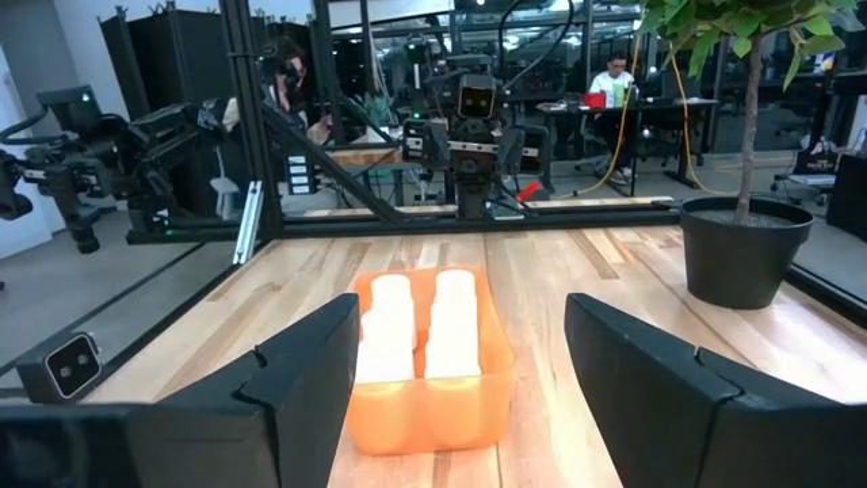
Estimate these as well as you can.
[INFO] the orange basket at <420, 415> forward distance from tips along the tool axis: 5 in
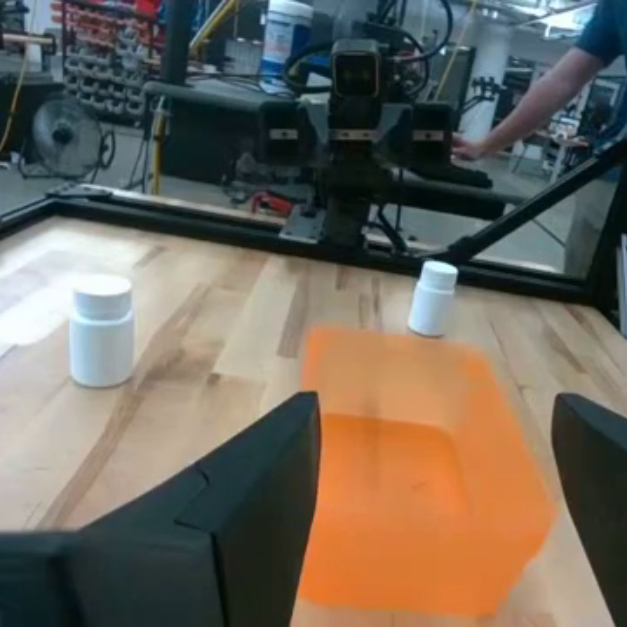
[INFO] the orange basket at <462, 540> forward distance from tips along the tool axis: 4 in
